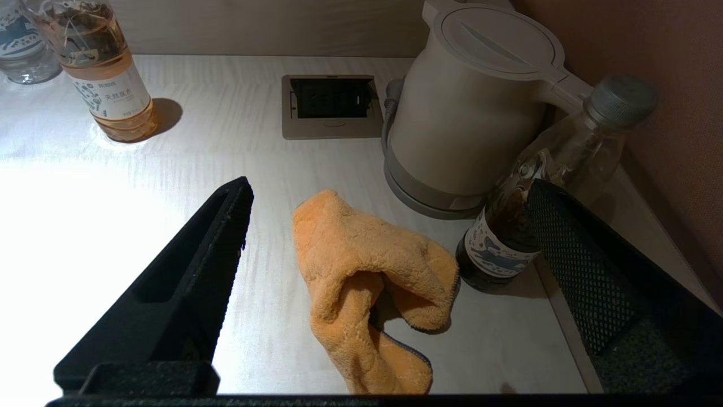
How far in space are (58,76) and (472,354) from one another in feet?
2.07

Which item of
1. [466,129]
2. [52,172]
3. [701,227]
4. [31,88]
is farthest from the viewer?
[31,88]

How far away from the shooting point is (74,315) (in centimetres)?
32.3

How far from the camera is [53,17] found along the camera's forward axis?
32.7 centimetres

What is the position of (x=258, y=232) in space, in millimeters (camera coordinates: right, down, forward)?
(-111, 29, 391)

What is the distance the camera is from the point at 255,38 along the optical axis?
1.776 ft

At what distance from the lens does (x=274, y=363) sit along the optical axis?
1.047 feet

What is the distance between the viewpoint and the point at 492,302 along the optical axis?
0.37 meters

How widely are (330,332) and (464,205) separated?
0.21 meters

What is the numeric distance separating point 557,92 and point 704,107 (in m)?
0.09

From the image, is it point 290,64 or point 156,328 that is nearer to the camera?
point 156,328

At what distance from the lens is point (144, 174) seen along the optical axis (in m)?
0.42

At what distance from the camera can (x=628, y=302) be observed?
7.5 cm

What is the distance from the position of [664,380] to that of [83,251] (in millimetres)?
442

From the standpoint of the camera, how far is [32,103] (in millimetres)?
465

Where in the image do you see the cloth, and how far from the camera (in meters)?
(361,265), 0.265 meters

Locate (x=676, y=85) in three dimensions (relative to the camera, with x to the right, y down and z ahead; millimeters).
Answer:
(225, -86, 257)

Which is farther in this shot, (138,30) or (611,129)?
(138,30)

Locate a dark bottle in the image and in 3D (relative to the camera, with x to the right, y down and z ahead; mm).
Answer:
(508, 237), at (119, 26, 295)
